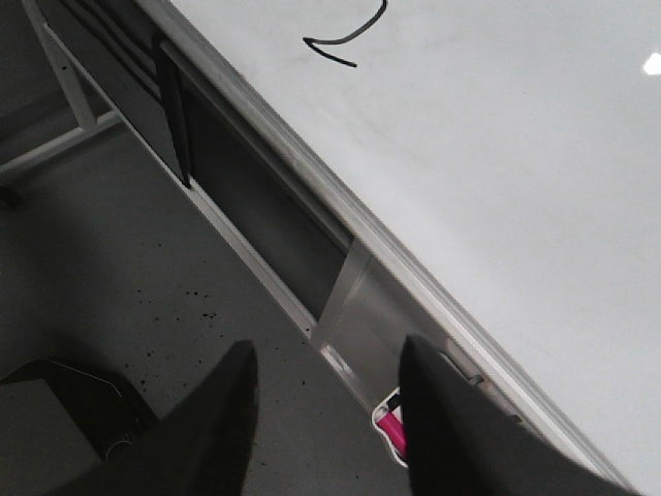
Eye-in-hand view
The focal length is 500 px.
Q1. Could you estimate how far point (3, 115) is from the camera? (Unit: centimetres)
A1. 114.8

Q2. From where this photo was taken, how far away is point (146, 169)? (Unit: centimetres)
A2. 123.6

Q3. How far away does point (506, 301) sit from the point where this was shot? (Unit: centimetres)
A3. 28.8

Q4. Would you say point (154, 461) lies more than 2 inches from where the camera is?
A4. Yes.

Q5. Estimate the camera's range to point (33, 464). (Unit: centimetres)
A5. 65.9

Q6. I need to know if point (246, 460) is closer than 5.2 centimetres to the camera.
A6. No.

